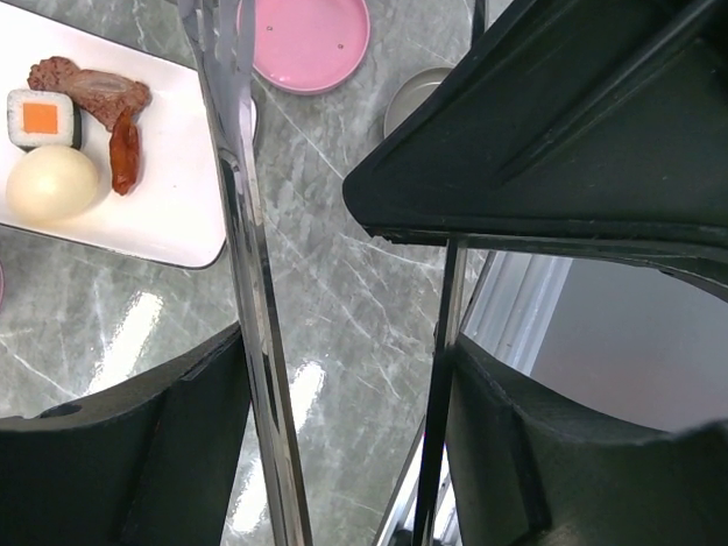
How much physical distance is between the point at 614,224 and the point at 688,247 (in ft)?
0.04

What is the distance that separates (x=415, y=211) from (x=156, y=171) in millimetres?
326

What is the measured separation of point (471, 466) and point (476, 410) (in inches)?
0.57

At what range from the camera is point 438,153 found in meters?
0.10

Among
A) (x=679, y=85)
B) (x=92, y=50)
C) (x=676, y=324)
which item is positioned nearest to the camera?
(x=679, y=85)

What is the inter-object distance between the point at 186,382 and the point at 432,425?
62 mm

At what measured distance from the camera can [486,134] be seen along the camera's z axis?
9.4cm

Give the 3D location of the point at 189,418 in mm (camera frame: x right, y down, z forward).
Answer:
(-36, 30, 92)

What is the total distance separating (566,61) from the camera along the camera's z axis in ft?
0.29

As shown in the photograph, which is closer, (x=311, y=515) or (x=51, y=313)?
(x=51, y=313)

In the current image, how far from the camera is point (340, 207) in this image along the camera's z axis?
1.381ft

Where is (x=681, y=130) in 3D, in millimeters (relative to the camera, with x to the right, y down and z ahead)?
(57, -25, 81)

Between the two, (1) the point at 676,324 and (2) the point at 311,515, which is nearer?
(2) the point at 311,515

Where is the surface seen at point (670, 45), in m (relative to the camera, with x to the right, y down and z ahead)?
(0.053, -0.039, 0.078)

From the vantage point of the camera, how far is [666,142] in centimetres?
8.1

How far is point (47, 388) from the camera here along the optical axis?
13.63 inches

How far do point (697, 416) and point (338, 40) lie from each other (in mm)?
589

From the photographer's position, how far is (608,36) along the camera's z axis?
85 millimetres

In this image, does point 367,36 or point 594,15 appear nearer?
point 594,15

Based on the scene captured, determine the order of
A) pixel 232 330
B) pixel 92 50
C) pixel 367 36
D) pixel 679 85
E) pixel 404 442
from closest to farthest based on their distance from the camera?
pixel 679 85 → pixel 232 330 → pixel 92 50 → pixel 367 36 → pixel 404 442

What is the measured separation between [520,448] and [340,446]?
14.65 inches

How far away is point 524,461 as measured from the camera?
0.218 feet

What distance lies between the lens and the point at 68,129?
0.33 metres
